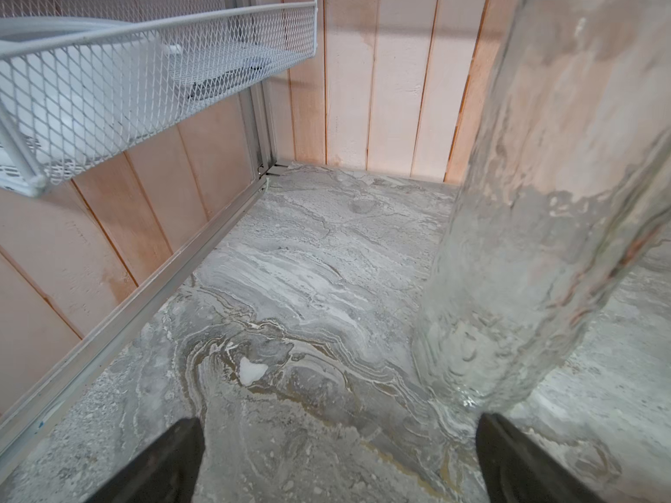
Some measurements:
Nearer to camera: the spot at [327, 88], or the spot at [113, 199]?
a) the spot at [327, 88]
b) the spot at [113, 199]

b

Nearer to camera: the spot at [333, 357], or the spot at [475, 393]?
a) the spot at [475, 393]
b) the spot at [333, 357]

a

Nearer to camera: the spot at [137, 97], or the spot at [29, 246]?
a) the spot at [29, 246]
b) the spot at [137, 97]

b

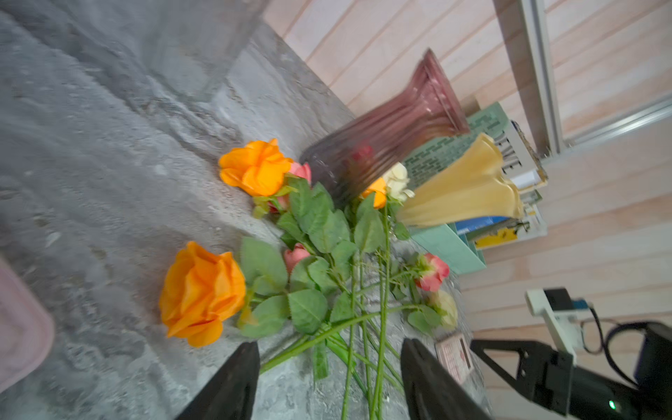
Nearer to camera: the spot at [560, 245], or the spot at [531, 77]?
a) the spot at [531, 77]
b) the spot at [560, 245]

a

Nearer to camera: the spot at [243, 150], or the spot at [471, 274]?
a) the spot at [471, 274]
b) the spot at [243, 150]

b

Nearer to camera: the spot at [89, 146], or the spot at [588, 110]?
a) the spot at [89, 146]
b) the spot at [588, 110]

a

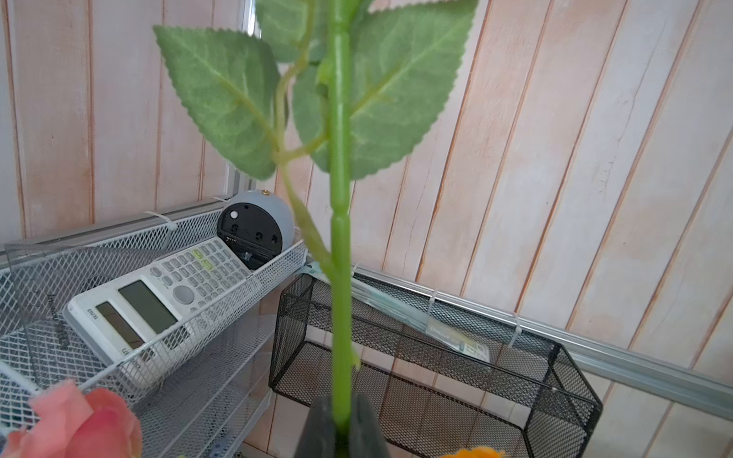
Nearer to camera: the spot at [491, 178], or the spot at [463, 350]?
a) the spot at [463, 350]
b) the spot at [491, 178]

a

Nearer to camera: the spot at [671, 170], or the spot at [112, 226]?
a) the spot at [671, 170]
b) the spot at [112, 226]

b

